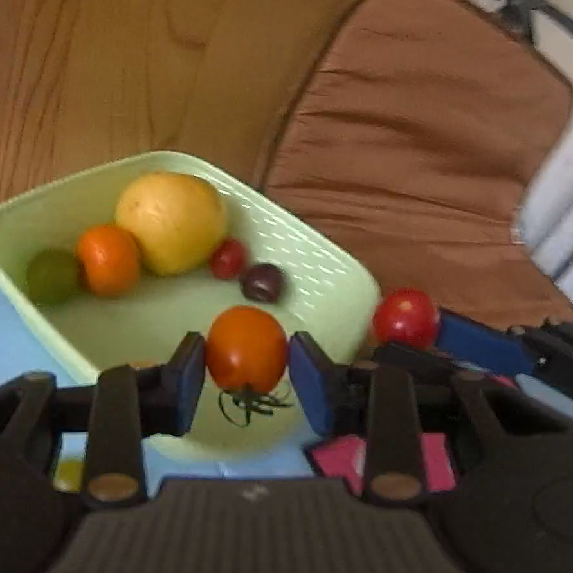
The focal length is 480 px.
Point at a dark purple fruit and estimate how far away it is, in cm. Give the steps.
Location: (263, 281)
Opposite edges: (239, 283), (287, 283)
Span in pixels = 287 - 239 = 48 px
Actual span ~ 2.9 cm
Depth = focal length * actual span / span in pixels = 480 * 2.9 / 48 = 29.0 cm
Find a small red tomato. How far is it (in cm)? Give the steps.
Location: (228, 258)
Opposite edges: (214, 276), (243, 245)
Span in pixels = sqrt((243 - 214)**2 + (276 - 245)**2) = 42 px
Actual span ~ 2.7 cm
Depth = focal length * actual span / span in pixels = 480 * 2.7 / 42 = 30.9 cm
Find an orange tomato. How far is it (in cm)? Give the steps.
Location: (247, 348)
Opposite edges: (242, 390), (250, 306)
Span in pixels = sqrt((250 - 242)**2 + (390 - 306)**2) = 84 px
Actual span ~ 2.7 cm
Depth = focal length * actual span / span in pixels = 480 * 2.7 / 84 = 15.4 cm
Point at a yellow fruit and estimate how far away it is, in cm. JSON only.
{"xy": [171, 231], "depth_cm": 25.9}
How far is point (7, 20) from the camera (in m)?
0.235
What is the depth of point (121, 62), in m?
0.288
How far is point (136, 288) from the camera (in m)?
0.274
